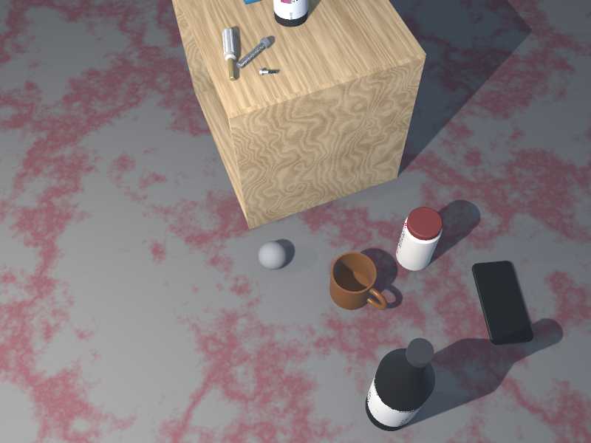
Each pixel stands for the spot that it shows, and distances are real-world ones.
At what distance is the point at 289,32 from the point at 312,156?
20.1 centimetres

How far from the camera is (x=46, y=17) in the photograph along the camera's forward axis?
54.52 inches

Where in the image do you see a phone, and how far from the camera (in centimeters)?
(501, 303), 100.1 centimeters

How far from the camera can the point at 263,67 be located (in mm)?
856

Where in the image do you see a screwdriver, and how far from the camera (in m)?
(230, 51), 0.850 m

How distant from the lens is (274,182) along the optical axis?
0.990m

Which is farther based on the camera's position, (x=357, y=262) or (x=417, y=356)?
(x=357, y=262)

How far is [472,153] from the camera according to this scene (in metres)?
1.166

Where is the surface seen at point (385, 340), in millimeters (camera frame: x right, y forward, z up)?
(152, 981, -202)

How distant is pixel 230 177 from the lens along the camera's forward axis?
1139mm

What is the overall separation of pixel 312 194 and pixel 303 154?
0.134 metres

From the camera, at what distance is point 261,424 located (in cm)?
91.8

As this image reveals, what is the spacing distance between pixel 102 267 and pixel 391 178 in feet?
1.874

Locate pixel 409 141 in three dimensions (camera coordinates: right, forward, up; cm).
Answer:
(23.3, 118.4, 16.4)

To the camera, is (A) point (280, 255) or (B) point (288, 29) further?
(A) point (280, 255)

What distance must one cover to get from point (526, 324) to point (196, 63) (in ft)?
2.604

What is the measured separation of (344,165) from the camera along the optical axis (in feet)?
3.371

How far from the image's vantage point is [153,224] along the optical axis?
1100mm

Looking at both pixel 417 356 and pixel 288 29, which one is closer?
pixel 417 356
